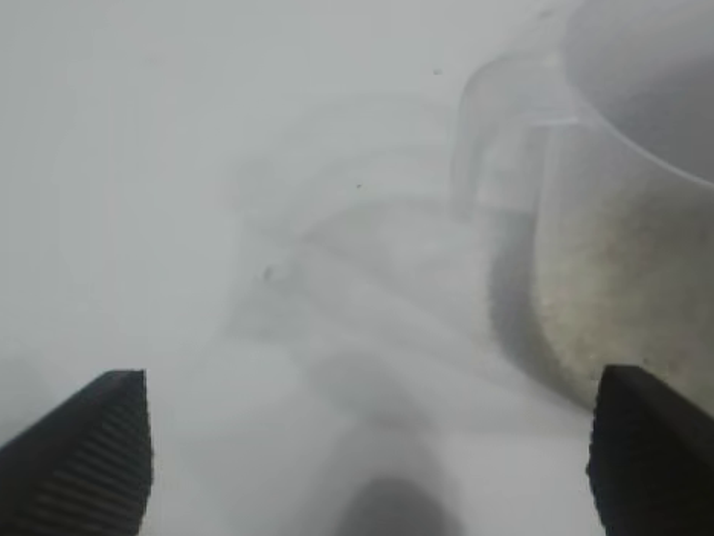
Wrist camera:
Of the two, the point at column 188, row 454 and the point at column 397, row 66, which is closest to the camera?
the point at column 188, row 454

Tell me whether the point at column 389, row 180 is closer to the camera than the point at column 209, row 362. Write 1 for yes and 0 for no.
0

Can you tell how far the point at column 273, row 274 is from the camera? Give it in centimetres.
21.2 centimetres

